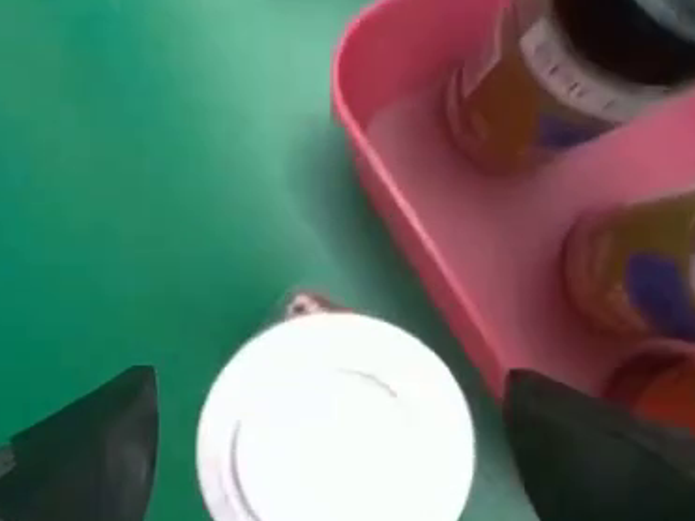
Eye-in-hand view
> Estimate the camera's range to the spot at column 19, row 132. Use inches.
~7.9 in.
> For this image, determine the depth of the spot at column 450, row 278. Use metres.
~0.142 m.
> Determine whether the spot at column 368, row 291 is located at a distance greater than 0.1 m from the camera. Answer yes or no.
Yes.
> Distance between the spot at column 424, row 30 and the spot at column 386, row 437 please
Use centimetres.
~11.5 cm.
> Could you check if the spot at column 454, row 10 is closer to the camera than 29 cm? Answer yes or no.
Yes.
